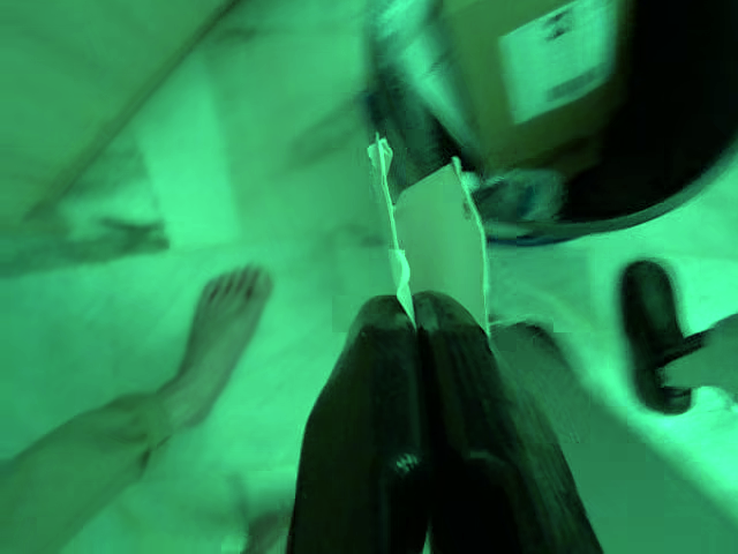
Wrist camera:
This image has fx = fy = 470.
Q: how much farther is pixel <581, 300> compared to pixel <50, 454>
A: It's 0.172 m farther away.
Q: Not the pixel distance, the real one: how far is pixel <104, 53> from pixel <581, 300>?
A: Roughly 0.620 m in a straight line.
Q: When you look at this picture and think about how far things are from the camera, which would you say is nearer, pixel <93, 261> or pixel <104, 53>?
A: Pixel <104, 53> is closest.
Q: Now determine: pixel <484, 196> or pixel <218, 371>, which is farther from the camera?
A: The farther one is pixel <218, 371>.
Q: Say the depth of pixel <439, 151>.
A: Estimated at 0.430 m.
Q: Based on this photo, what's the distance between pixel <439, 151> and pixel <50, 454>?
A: My estimate is 0.454 m.
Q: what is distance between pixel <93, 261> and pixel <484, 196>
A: 0.581 m or so.
